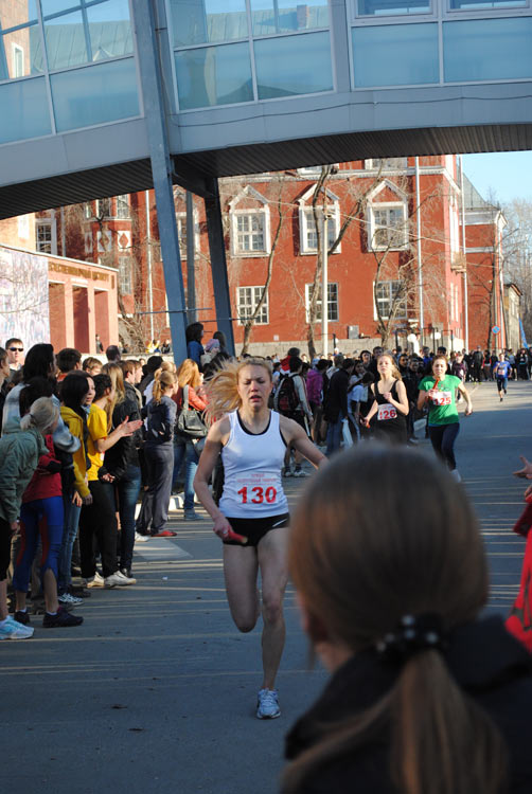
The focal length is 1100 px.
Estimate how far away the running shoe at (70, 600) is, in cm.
944.5
